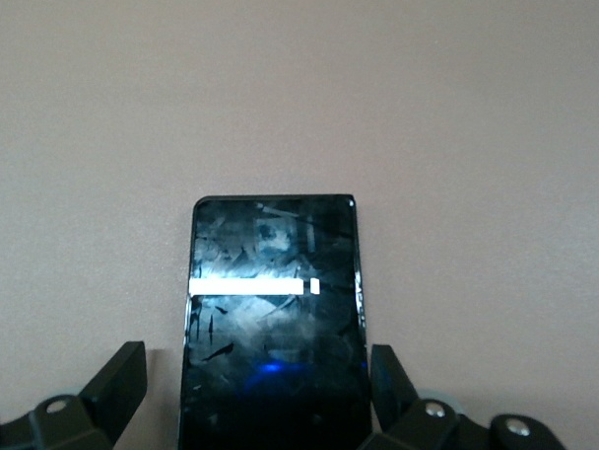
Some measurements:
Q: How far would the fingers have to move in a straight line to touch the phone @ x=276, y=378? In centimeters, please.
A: 1.8 centimeters
